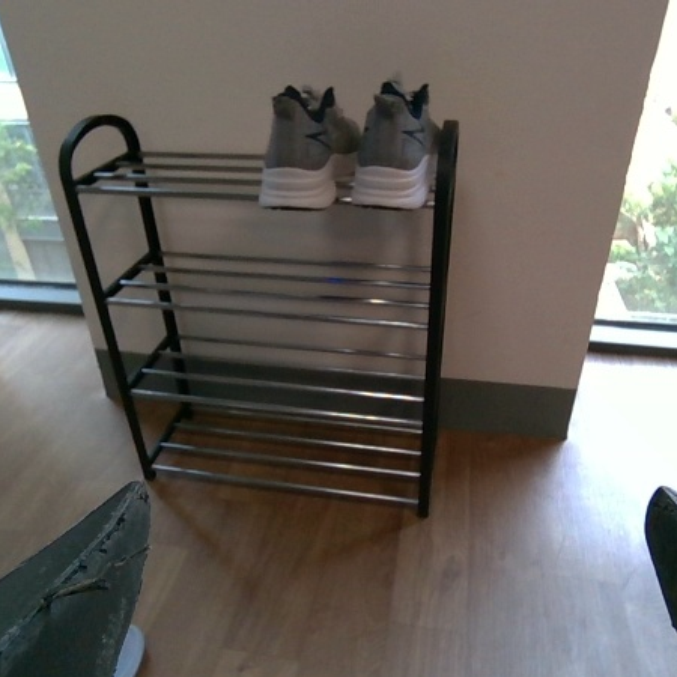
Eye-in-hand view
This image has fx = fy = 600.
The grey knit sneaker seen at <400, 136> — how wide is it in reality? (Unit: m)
Around 0.085 m
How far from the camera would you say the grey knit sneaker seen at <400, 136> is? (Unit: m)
Around 0.620 m
